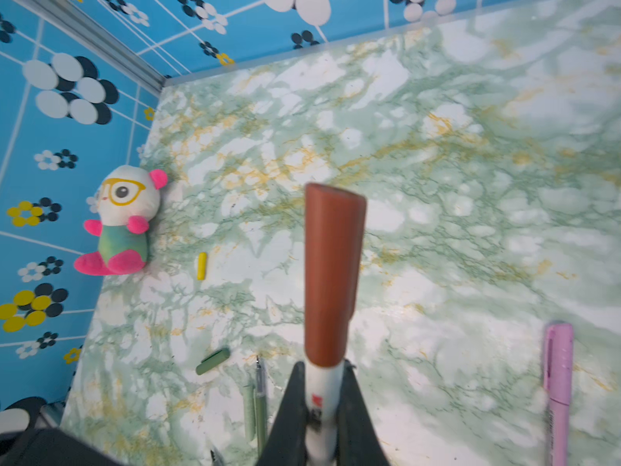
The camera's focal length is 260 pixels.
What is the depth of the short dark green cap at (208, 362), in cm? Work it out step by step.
Real size ≈ 6.2 cm
Opposite edges: (195, 371), (230, 349)
Size in pixels = √((230 − 195)² + (371 − 349)²) = 41 px
Distance from the camera = focal length × real size ÷ size in pixels = 260 × 6.2 ÷ 41 = 39.3 cm
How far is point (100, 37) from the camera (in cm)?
54.0
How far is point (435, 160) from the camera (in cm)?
29.9
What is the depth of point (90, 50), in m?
0.55
